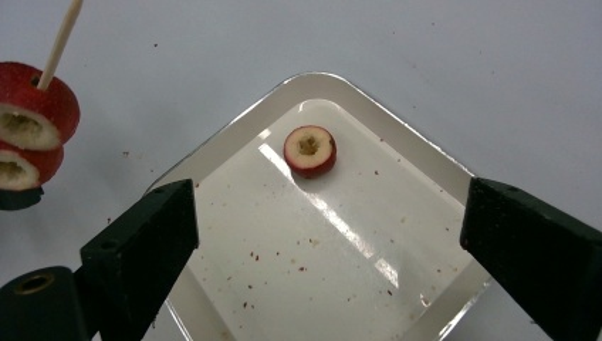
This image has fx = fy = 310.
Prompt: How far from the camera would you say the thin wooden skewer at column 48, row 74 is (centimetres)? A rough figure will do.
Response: approx. 11 centimetres

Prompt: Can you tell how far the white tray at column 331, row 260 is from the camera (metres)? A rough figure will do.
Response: approx. 0.16 metres

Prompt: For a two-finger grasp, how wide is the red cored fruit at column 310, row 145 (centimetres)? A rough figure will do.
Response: approx. 3 centimetres

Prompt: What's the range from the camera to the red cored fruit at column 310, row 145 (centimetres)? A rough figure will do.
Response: approx. 17 centimetres

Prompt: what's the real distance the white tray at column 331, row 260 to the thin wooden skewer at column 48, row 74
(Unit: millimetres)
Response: approx. 141 millimetres

